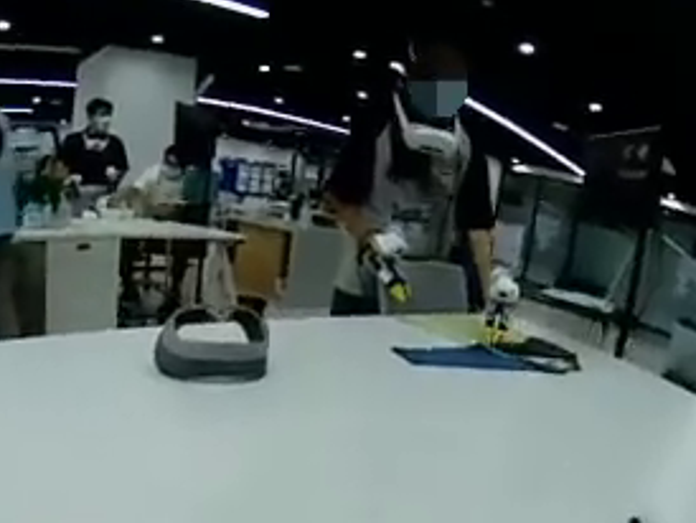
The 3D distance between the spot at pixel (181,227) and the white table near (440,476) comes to 3.10 metres.
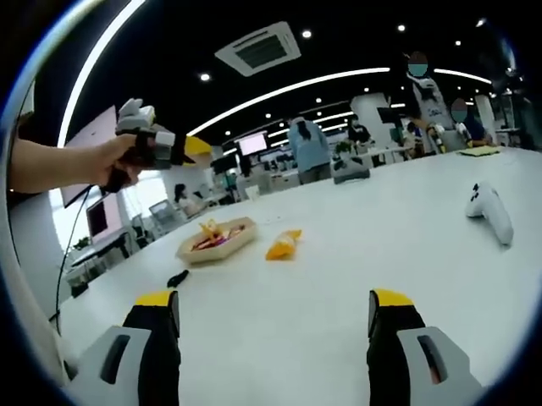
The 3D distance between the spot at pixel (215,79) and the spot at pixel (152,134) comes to 3.25 metres.
